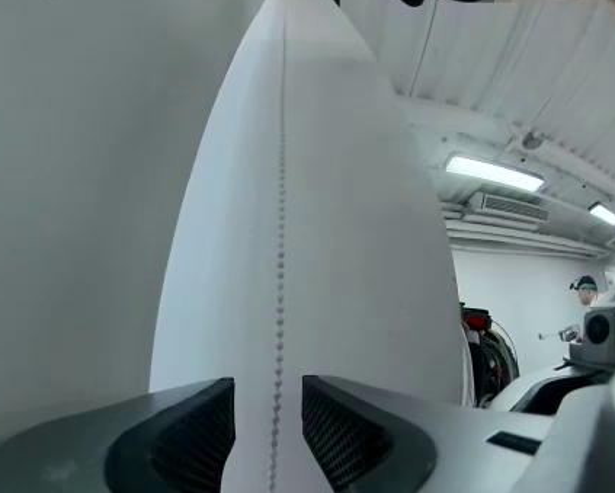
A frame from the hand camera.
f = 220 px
### Which is the far one, the surface at [409, 111] or the surface at [467, 268]?
The surface at [467, 268]

### Estimate the distance from the camera to the surface at [425, 106].
Roughly 1.48 metres

### What distance separates the surface at [431, 96] from the camera?
Roughly 1.44 metres

